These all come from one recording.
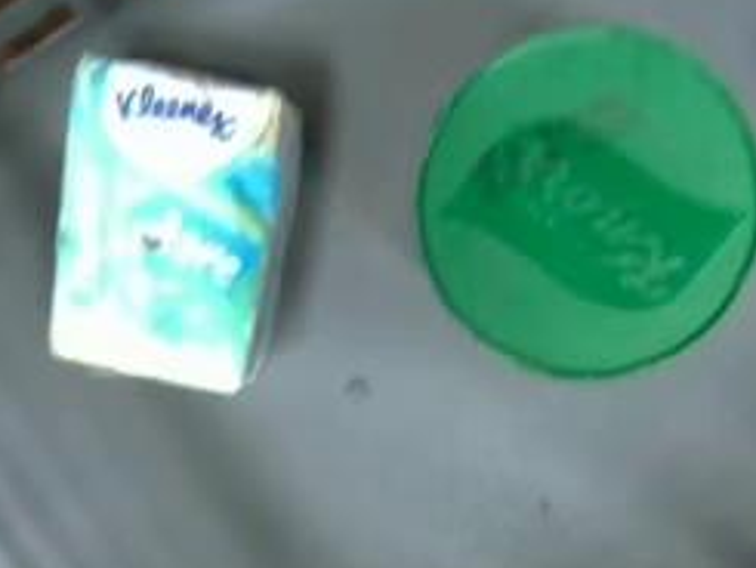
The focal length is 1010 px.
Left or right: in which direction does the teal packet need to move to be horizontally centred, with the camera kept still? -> right
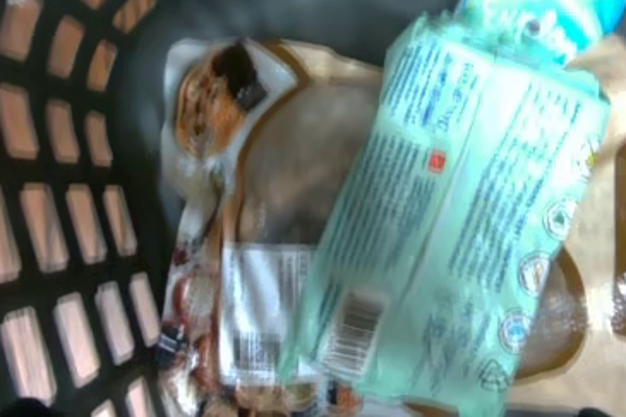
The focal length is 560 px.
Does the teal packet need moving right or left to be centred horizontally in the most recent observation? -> left
